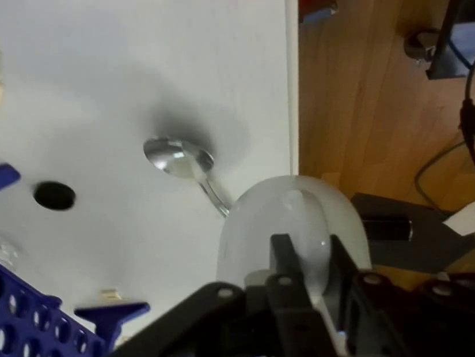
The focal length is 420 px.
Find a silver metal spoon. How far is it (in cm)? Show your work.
Location: (175, 156)
Opposite edges: (186, 178), (206, 151)
Apparent size = √((206 − 186)² + (178 − 151)²) = 34 px
Physical size ≈ 2.5 cm
Depth = focal length × physical size / apparent size = 420 × 2.5 / 34 = 30.9 cm
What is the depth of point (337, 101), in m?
1.040
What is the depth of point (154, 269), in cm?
44.5
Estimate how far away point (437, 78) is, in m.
0.835
